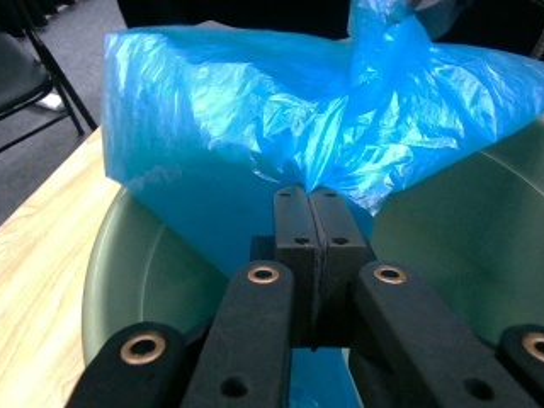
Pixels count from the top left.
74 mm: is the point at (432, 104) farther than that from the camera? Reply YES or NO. YES
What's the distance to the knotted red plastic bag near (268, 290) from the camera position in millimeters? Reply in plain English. I don't see a knotted red plastic bag.
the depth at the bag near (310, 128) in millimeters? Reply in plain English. Somewhere near 124 mm.
